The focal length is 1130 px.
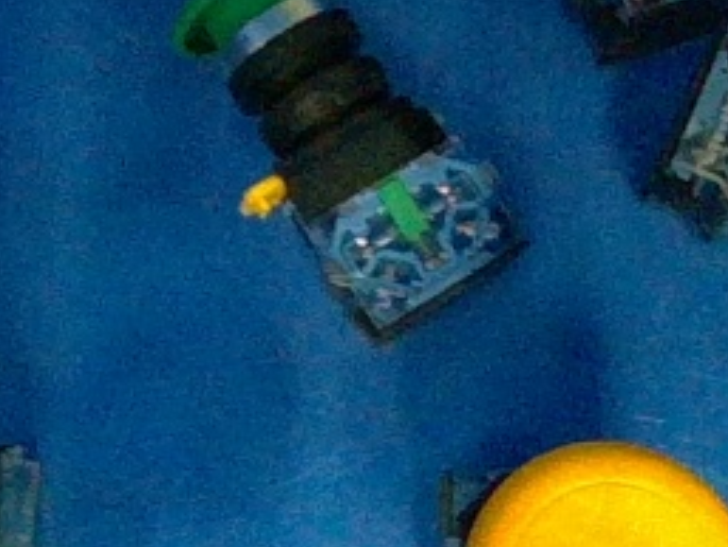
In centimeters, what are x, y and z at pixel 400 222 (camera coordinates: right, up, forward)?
(0.7, 0.9, 20.3)

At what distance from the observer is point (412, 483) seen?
0.217 metres

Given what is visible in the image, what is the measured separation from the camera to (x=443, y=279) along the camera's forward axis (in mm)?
203

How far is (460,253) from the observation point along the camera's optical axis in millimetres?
203

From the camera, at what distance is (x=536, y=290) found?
0.228 m

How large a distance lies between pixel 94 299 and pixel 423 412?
69mm

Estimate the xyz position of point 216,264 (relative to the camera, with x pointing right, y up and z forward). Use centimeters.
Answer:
(-3.0, 0.2, 22.9)

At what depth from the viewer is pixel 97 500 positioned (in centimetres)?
21.5

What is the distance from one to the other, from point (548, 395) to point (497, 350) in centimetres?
1.3

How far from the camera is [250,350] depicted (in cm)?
22.4

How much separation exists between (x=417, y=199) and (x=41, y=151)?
85 millimetres

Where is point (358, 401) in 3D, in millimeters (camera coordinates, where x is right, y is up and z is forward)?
(-1, -24, 222)

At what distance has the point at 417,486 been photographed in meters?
0.217

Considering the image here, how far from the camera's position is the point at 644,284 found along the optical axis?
8.99 inches

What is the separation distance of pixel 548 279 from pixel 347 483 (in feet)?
0.184

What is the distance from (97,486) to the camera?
0.709ft

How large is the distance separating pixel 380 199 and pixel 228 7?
4.7 cm

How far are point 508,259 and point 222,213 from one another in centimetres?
6.0
